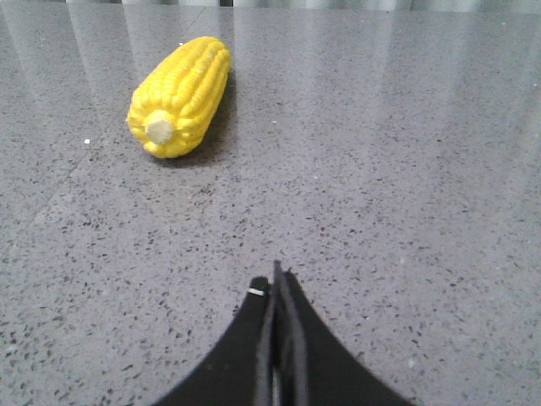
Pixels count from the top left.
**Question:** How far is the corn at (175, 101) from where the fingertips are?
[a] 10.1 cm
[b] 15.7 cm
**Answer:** [b] 15.7 cm

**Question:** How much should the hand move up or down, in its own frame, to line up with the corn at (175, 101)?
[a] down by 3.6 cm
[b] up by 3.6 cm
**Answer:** [b] up by 3.6 cm

